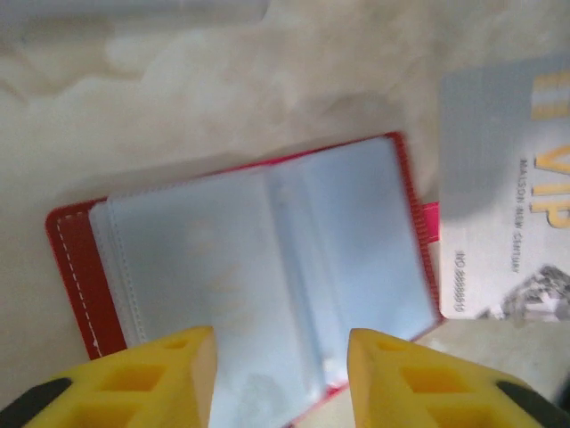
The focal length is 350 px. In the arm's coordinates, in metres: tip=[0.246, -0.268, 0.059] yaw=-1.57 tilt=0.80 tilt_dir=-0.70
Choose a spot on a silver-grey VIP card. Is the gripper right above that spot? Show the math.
Silver-grey VIP card: pixel (503, 187)
Where the gripper would land: (229, 326)
Gap right in the picture ~ 0.063 m
Gap up in the picture ~ 0.045 m
Picture right, in the arm's axes = (cos(yaw), sin(yaw)) = (cos(-1.57), sin(-1.57)) = (0.001, -1.000)
Picture up, in the arm's axes = (-sin(yaw), cos(yaw)) = (1.000, 0.001)
Move = gap right * picture right + gap up * picture up = 0.063 * (0.001, -1.000) + 0.045 * (1.000, 0.001) = (0.045, -0.063) m
New position = tip + move = (0.246, -0.268) + (0.045, -0.063) = (0.291, -0.331) m
Length of the move = sqrt(0.045**2 + (-0.063)**2) = 0.077 m
Lined up (within 0.02 m)? 0.077 >= 0.02, so no
